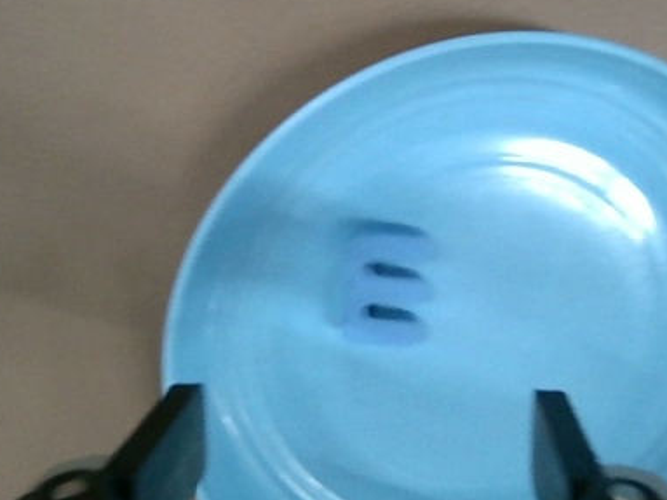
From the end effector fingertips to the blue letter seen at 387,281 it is 0.05 m.
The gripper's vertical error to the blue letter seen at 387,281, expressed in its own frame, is 0.03 m up.
